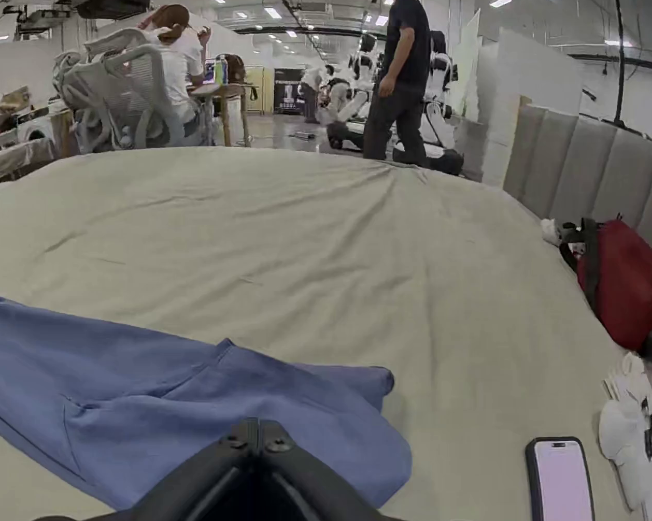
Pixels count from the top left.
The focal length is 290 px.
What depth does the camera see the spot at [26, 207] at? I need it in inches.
19.0 inches

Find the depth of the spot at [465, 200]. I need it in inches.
30.3 inches

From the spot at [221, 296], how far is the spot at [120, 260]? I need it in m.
0.173 meters

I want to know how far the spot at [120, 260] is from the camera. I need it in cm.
33.7 centimeters

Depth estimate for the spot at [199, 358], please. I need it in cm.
19.6 centimeters

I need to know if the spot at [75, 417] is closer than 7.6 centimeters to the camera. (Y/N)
N

